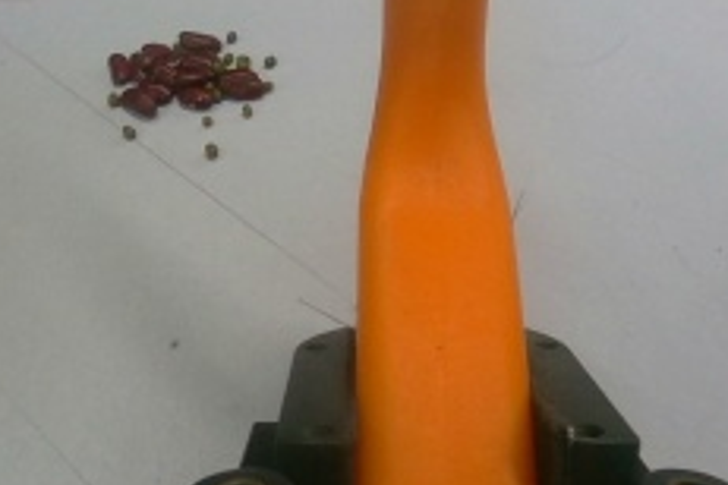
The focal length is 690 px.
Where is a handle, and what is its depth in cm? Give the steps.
Pixel: (433, 253)
Endpoints: (358, 349), (525, 344)
Apparent size = sqrt((525 - 358)**2 + (349 - 344)**2) = 167 px
Actual size ~ 2.2 cm
Distance from the camera = focal length * actual size / apparent size = 690 * 2.2 / 167 = 9.1 cm
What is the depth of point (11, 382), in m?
0.203
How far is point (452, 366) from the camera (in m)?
0.090
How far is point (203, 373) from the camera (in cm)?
20.4
